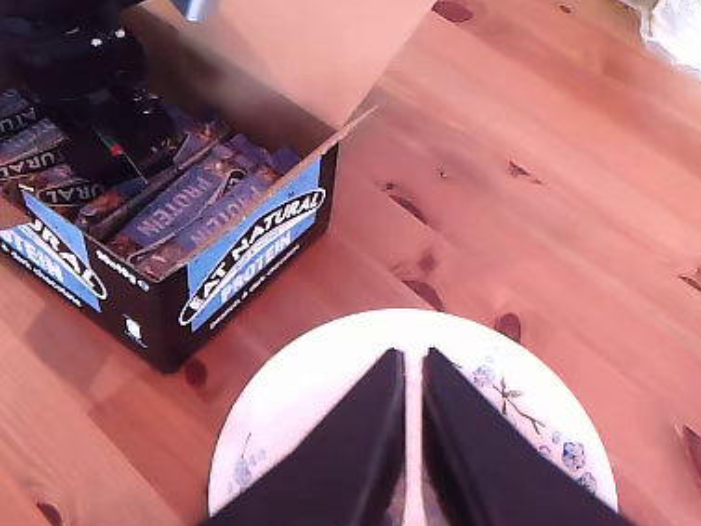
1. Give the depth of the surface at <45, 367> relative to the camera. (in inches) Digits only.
18.6
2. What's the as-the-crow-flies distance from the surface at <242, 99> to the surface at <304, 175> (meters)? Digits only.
0.096
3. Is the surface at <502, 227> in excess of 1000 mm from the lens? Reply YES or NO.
NO
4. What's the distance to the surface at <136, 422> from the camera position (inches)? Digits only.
17.9
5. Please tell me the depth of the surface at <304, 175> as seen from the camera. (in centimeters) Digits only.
44.7
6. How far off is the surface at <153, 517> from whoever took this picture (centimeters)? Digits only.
42.6
